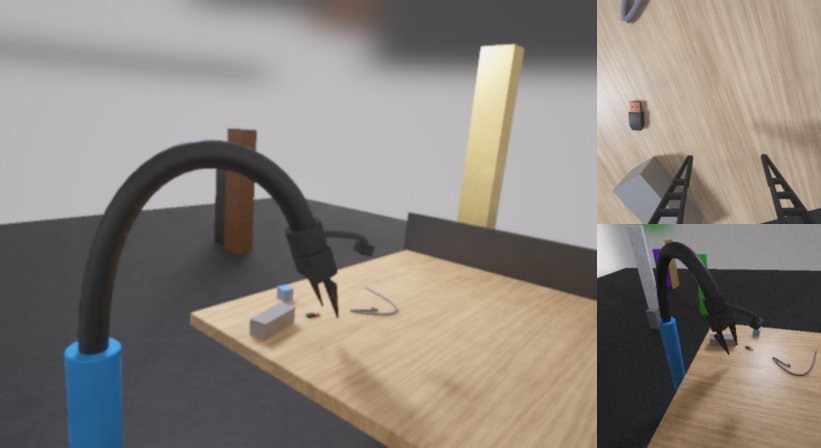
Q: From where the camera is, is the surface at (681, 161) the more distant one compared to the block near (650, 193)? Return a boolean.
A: True
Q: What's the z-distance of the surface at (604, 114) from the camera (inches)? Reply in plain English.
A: I'd estimate 7.4 inches.
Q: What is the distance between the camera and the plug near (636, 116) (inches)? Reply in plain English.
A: It's roughly 7.0 inches from the lens.
